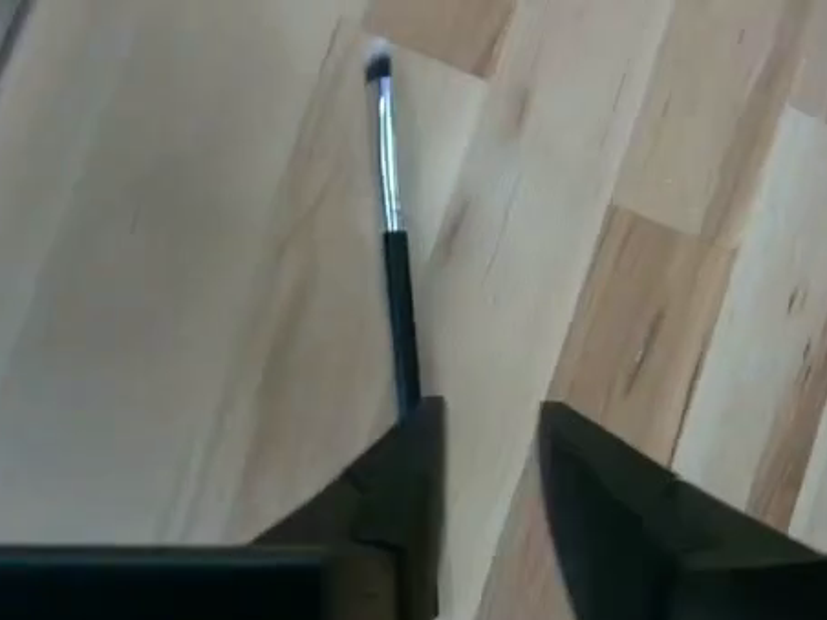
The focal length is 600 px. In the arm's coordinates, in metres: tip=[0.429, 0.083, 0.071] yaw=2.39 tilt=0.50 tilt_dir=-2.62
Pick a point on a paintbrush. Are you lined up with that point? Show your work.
Paintbrush: pixel (386, 240)
Going straight down, the gripper lands at: (447, 429)
Offset right in the image ≈ -0.017 m
Offset up in the image ≈ 0.051 m
Image right, in the arm's axes = (cos(yaw), sin(yaw)) = (cos(2.39), sin(2.39)) = (-0.731, 0.683)
Image up, in the arm's axes = (-sin(yaw), cos(yaw)) = (-0.683, -0.731)
Move = offset right × image right + offset up × image up = -0.017 × (-0.731, 0.683) + 0.051 × (-0.683, -0.731) = (-0.022, -0.049) m
New position = tip + move = (0.429, 0.083) + (-0.022, -0.049) = (0.407, 0.034) m
Length of the move = √((-0.022)² + (-0.049)²) = 0.054 m
Lined up (within 0.02 m)? 0.054 ≥ 0.02, so no
